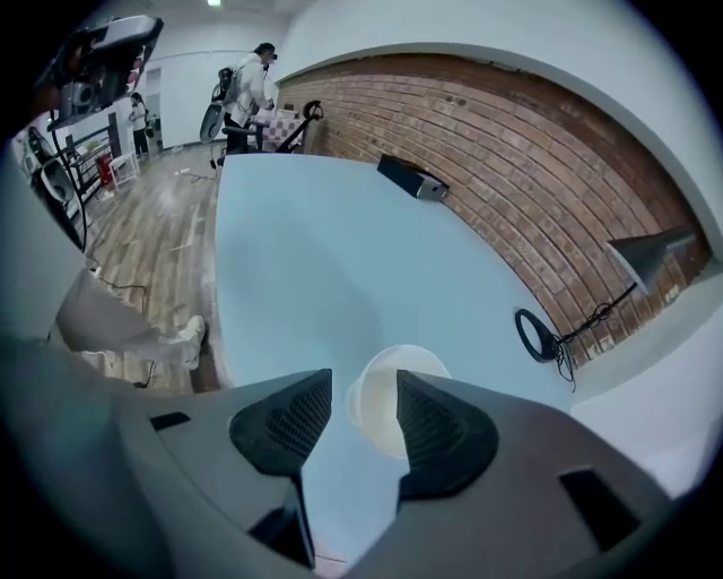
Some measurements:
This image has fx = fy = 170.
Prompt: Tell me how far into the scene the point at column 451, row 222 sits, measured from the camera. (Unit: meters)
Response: 0.564 m.

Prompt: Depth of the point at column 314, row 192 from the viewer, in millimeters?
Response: 377 mm.

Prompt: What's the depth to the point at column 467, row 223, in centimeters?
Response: 63.0 cm.

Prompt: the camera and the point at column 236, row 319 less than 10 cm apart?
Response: No.

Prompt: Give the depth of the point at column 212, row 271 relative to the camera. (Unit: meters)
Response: 0.899 m.

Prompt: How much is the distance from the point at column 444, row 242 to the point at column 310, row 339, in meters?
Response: 0.418 m.

